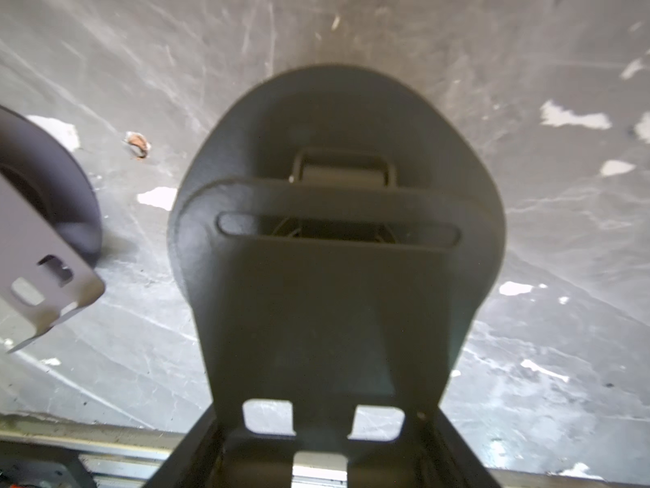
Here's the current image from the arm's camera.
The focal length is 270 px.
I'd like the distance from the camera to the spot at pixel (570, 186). I'd estimate 11 centimetres.
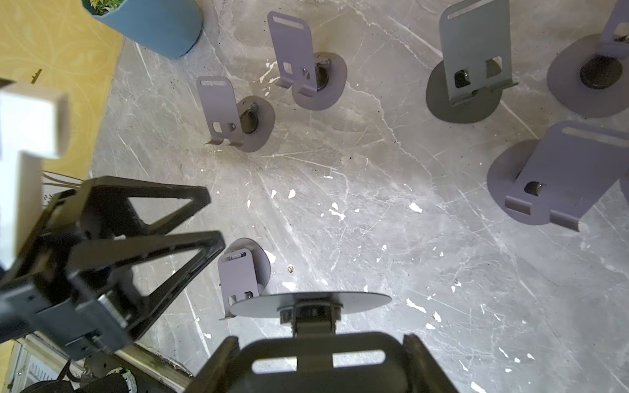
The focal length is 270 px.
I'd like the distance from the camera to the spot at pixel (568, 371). I'd estimate 26 centimetres.
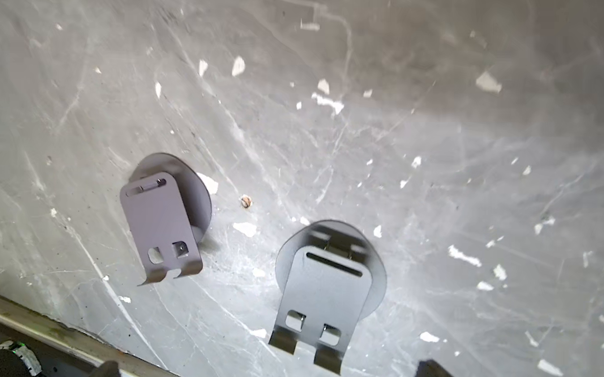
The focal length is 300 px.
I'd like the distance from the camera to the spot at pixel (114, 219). I'd estimate 27 centimetres.
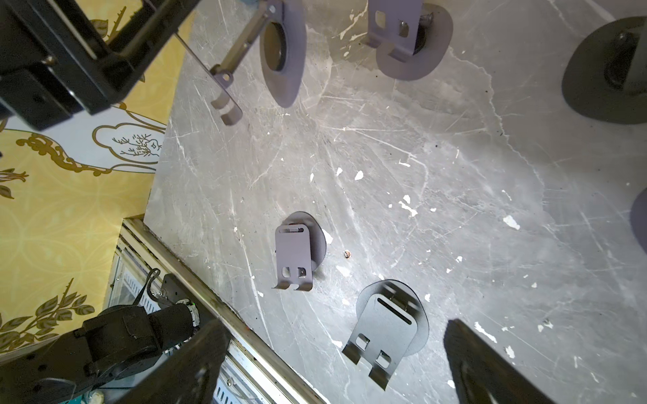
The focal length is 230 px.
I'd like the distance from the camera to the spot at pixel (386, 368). I'd estimate 26 centimetres.
